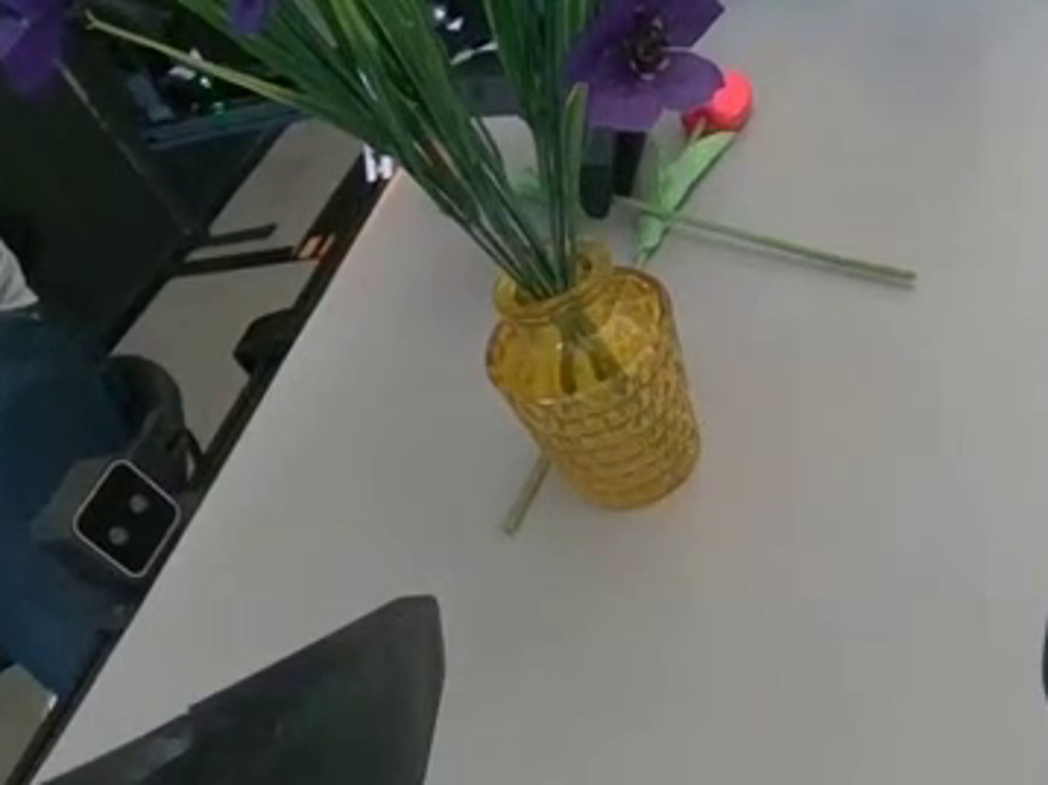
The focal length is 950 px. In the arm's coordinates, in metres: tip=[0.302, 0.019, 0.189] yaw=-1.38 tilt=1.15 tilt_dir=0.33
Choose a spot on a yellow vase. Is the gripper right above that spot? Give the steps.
Yellow vase: at (584, 347)
Spot straight below the gripper: below the image
Offset right in the image ≈ -0.073 m
Offset up in the image ≈ 0.204 m
Image right, in the arm's axes = (cos(yaw), sin(yaw)) = (cos(-1.38), sin(-1.38)) = (0.190, -0.982)
Image up, in the arm's axes = (-sin(yaw), cos(yaw)) = (0.982, 0.190)
Move = offset right * image right + offset up * image up = -0.073 * (0.190, -0.982) + 0.204 * (0.982, 0.190) = (0.186, 0.110) m
Goal = tip + move = (0.302, 0.019) + (0.186, 0.110) = (0.488, 0.129) m
Length of the move = sqrt(0.186^2 + 0.110^2) = 0.216 m
Lined up (within 0.02 m)? 0.216 >= 0.02, so no
